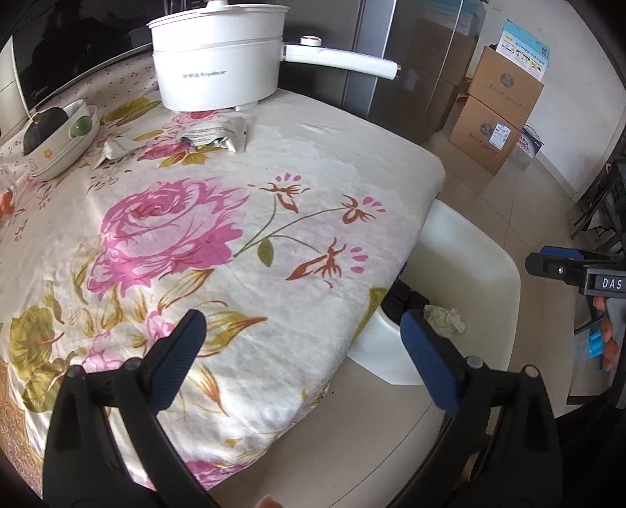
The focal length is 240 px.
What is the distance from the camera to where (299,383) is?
134mm

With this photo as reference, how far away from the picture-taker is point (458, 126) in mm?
911

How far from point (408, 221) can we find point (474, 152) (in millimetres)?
1137

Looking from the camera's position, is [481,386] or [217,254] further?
[217,254]

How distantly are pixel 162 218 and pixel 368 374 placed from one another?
17.33 inches

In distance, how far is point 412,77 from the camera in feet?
1.465

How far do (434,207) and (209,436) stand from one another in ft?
1.261

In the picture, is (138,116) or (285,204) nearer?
(285,204)

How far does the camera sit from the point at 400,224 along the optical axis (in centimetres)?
21.7

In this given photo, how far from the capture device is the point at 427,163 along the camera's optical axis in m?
0.291

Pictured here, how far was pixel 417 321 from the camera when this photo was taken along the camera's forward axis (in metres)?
0.094

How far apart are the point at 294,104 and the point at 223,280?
1.063ft

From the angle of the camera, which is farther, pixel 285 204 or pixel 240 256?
pixel 285 204

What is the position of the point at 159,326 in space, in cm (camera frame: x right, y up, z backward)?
(-10.5, -5.9, -14.7)

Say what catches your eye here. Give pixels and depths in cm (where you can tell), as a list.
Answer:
- white dish (63, 145)
- smaller torn scrap (117, 151): 22.7 cm
- white pot (219, 74): 25.8 cm
- flattened silvery wrapper (215, 135): 24.9 cm
- desk (219, 242): 18.8 cm

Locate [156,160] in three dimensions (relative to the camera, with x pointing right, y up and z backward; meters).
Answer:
(-0.181, 0.106, -0.246)

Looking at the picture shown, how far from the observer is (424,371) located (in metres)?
0.078

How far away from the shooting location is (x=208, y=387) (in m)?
0.128
